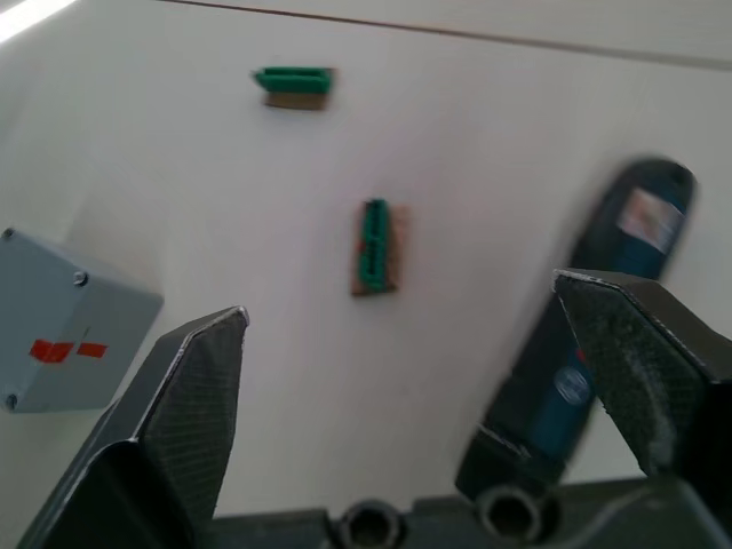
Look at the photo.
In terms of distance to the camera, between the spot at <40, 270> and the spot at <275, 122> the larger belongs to the spot at <275, 122>.
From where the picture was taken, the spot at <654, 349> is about 2.7 in away.
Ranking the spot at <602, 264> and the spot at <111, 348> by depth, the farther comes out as the spot at <111, 348>.
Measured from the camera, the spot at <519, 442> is 7.1 in away.
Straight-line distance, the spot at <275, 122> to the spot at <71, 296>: 6.0 in.
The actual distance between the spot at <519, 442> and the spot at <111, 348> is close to 8.1 in.
